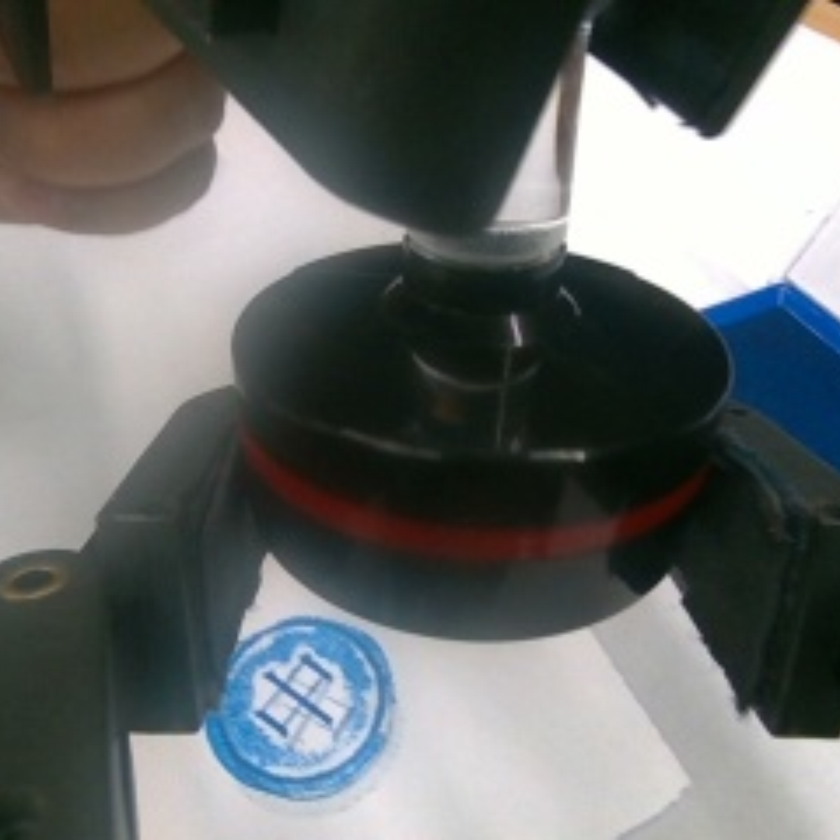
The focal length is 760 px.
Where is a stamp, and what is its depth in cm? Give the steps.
Location: (299, 726)
Edge pixels: (279, 797), (329, 622)
Size in the image = √((329 − 279)² + (797 − 622)²) = 182 px
Physical size ≈ 4.2 cm
Depth = focal length × physical size / size in the image = 760 × 4.2 / 182 = 17.5 cm
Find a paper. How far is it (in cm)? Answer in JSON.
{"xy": [526, 754], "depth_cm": 17.1}
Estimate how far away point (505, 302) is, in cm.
7.9
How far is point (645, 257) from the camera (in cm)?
29.8
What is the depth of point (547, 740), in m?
0.174
